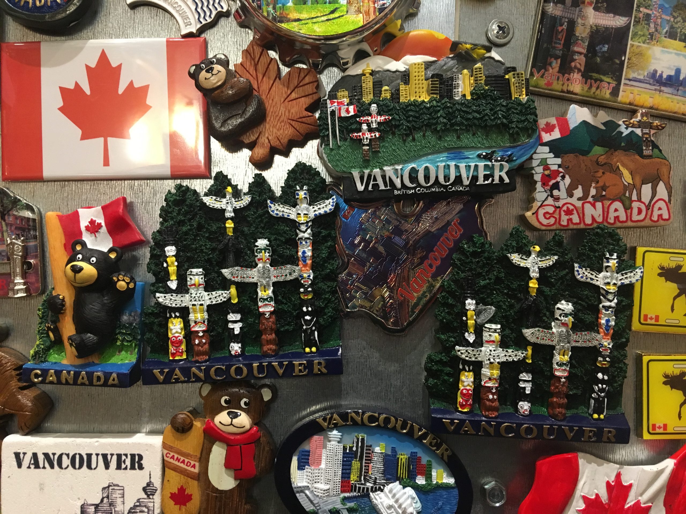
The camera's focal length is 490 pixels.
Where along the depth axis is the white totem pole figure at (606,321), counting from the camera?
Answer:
6.0 inches.
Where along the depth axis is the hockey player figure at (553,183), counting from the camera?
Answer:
6.3 inches.
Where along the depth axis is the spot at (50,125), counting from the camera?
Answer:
6.5 inches.
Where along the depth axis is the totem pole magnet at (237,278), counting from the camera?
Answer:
6.0 inches.
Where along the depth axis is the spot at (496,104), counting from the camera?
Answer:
6.0 inches.
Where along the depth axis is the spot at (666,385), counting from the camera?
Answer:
6.5 inches.
